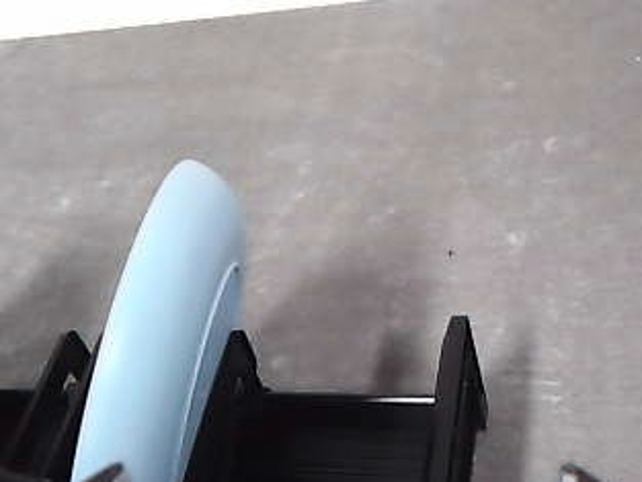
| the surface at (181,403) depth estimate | 0.334 m |
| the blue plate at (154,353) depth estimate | 0.316 m |
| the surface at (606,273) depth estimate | 0.514 m |
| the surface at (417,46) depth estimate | 0.715 m |
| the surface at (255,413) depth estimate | 0.482 m |
